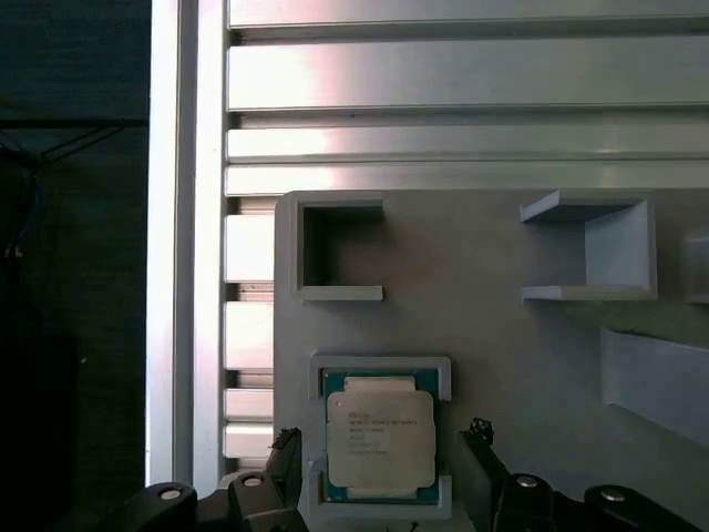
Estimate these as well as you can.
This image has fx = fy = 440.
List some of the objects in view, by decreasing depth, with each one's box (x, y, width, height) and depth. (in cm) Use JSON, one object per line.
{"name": "gray plastic fixture plate", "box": [275, 191, 434, 337], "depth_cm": 19.1}
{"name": "silver computer processor", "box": [327, 377, 108, 122], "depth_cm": 17.4}

